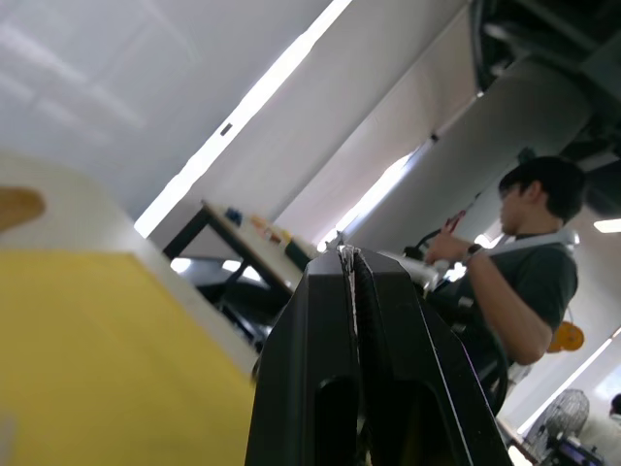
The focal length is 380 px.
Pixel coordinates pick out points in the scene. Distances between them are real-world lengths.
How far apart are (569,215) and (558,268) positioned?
261mm

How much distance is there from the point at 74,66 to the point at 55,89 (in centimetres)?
7.3

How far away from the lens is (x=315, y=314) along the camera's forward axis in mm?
68

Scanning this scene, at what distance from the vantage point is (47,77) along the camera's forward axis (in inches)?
35.16

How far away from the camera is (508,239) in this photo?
1135 mm

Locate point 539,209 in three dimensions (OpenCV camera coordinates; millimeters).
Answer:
(676, -71, 1109)

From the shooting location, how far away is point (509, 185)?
1.189m

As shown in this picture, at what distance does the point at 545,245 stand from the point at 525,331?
10.38 inches

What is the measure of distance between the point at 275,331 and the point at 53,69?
1.091 meters

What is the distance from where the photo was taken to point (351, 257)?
0.310 ft

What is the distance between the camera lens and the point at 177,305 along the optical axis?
65.6 cm

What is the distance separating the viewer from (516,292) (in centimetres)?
92.3

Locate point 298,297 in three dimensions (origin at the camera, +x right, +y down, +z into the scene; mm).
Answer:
(-2, 13, 75)

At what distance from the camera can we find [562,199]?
1.088 metres

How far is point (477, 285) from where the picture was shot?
0.906m

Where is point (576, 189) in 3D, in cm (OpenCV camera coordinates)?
(77.3, -12.6, 108.5)
